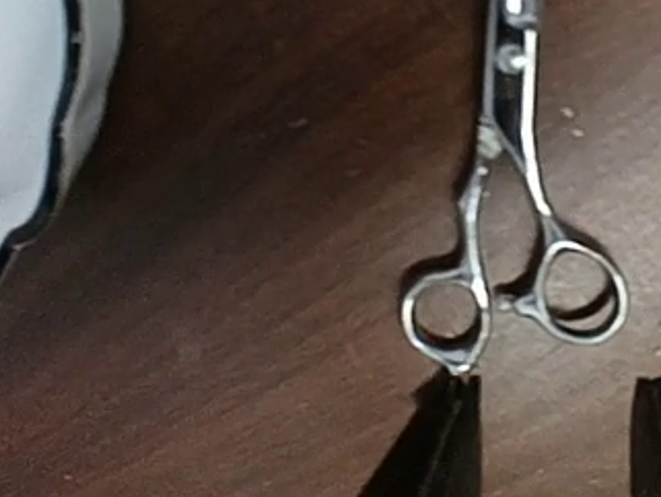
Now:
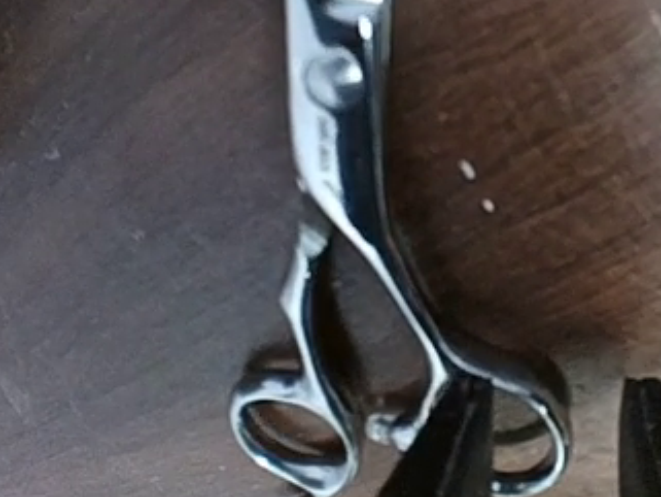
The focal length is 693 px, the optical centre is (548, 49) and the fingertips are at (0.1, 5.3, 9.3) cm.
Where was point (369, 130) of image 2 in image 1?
[522, 88]
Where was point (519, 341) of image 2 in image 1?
[593, 226]
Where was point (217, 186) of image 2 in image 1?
[415, 137]
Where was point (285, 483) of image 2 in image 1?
[431, 364]
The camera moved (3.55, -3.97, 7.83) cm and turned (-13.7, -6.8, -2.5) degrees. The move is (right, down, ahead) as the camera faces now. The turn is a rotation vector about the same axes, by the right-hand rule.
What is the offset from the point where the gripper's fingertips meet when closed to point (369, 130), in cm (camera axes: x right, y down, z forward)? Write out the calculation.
Match in image 1: (522, 88)
Lens distortion: small
Without the rotation = (522, 88) rotated by (13.7, 6.8, 2.5) degrees = (607, -79)
Shift in x = 607 - 369 = 238 px
Pixels from centre = 607 - 548 = 59 px
Depth = (focal length × move right - pixels from centre × move ahead) / shift = (693 × 3.55 - 59 × 7.83) / 238 = (2460.15 - 461.97) / 238 = 1998.18 / 238 = 8.4 cm
Right of the camera = (x - centre x) × depth / focal length = (369 - 548) × 8.4 / 693 = -2.2 cm
Down from the camera = (y - centre y) × depth / focal length = (130 - 49) × 8.4 / 693 = 1.0 cm
From the fingertips = (right, down, depth) - fingertips = (-2.2, 1.0, 8.4) - (0.1, 5.3, 9.3) = (-2.3, -4.3, -0.9) cm
Would the fingertips close on that exact spot? no
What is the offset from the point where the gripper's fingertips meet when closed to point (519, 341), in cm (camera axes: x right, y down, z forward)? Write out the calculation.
Match in image 1: (593, 226)
Lens distortion: large, but it mostly cancels out here
Without the rotation = (593, 226) rotated by (13.7, 6.8, 2.5) degrees = (670, 61)
Shift in y = 61 - 341 = -280 px
Pixels from centre = 61 - 49 = 12 px
Depth = (focal length × move down - pixels from centre × move ahead) / shift = (693 × (-3.97) - 12 × 7.83) / (-280) = (-2751.21 - 93.96) / (-280) = -2845.17 / (-280) = 10.2 cm
Right of the camera ≈ -0.4 cm
Down from the camera ≈ 4.5 cm
From the fingertips = (right, down, depth) - fingertips = (-0.4, 4.5, 10.2) - (0.1, 5.3, 9.3) = (-0.5, -0.8, 0.9) cm
Would the fingertips close on that exact spot? maybe
